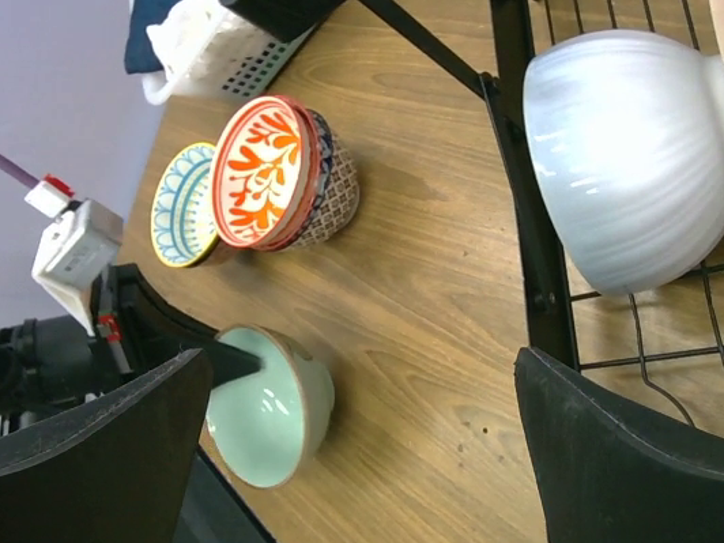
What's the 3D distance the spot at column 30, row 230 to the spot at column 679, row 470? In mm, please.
854 mm
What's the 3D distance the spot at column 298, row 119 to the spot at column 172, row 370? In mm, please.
286 mm
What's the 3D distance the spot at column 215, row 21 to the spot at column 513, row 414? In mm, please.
417 mm
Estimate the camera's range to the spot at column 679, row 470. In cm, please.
6.5 cm
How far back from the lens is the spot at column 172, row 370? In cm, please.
12.8 cm
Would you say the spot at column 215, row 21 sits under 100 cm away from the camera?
yes
